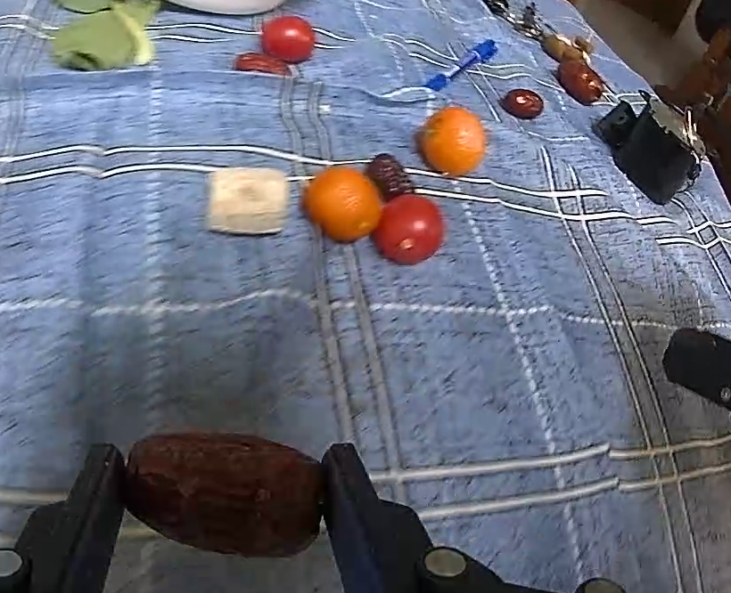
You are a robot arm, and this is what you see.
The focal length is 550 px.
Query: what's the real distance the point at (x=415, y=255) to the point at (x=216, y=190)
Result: About 8.7 cm, straight-line.
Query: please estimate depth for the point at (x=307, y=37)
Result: The camera is 30.0 cm from the point at (x=307, y=37).
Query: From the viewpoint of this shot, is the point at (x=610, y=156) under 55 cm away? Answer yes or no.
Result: yes
